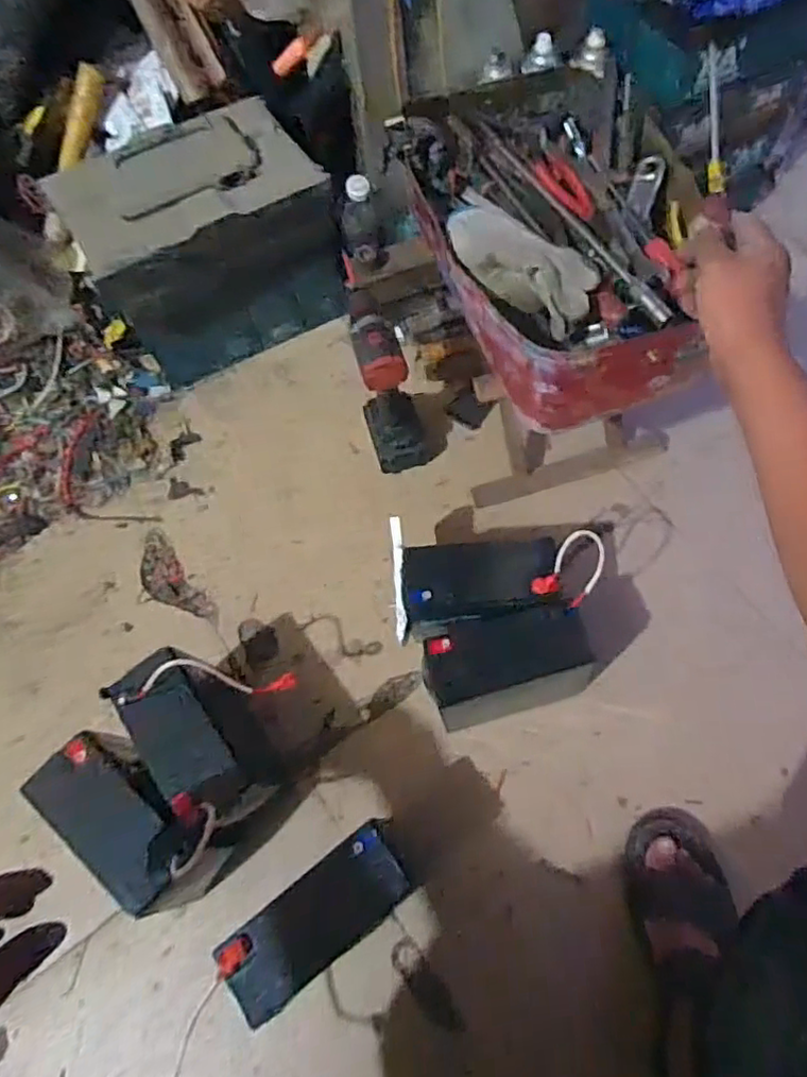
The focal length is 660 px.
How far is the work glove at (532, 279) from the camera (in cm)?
62.3
